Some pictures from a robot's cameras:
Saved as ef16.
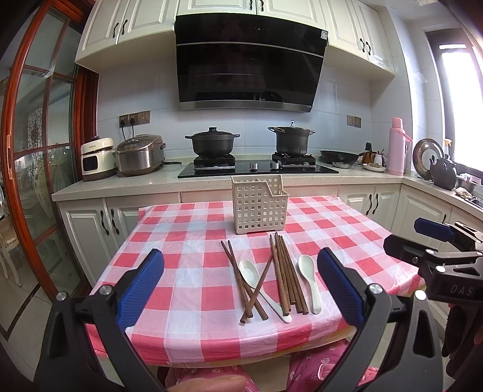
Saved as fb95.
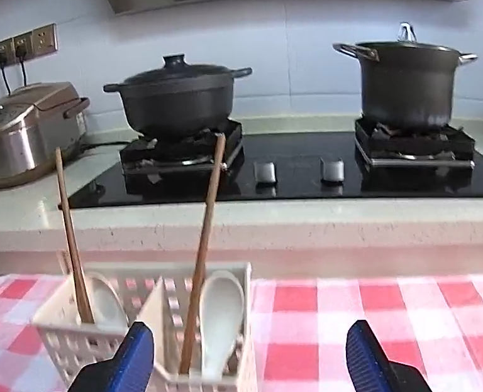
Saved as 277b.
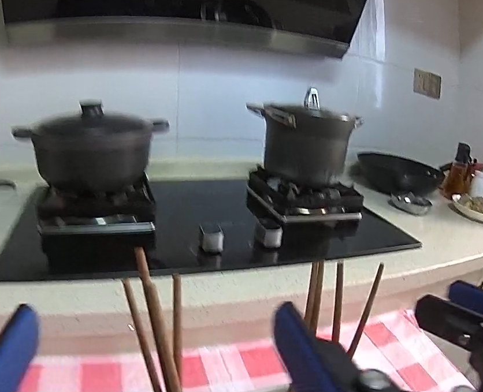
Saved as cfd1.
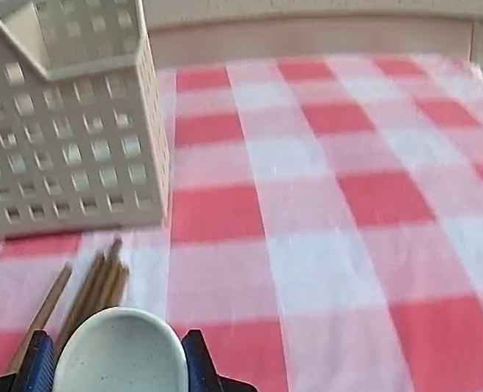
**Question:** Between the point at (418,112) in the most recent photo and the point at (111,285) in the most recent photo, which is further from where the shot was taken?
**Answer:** Probably the point at (418,112) in the most recent photo.

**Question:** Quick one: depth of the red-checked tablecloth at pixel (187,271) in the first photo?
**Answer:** Approximately 355 mm.

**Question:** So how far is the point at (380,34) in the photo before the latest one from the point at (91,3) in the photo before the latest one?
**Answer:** About 931 mm, straight-line.

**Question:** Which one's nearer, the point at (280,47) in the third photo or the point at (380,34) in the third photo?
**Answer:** the point at (280,47) in the third photo

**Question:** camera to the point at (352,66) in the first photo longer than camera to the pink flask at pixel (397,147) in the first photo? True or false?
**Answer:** true

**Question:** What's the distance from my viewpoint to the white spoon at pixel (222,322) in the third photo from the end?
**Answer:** Close to 283 mm.

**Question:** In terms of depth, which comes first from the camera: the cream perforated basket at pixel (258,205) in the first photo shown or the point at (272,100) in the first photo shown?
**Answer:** Going with the cream perforated basket at pixel (258,205) in the first photo shown.

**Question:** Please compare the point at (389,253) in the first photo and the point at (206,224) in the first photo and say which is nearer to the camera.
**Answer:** That's the point at (389,253) in the first photo.

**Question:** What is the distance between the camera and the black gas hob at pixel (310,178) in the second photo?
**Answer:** Somewhere near 612 mm.

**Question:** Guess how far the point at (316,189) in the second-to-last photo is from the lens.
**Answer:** About 748 mm from the camera.

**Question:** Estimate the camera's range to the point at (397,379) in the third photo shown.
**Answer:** I'd say 447 mm.

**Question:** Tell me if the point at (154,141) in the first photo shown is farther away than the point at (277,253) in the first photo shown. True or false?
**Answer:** true

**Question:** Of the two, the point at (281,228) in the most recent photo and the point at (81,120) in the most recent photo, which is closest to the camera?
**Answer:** Closer: the point at (81,120) in the most recent photo

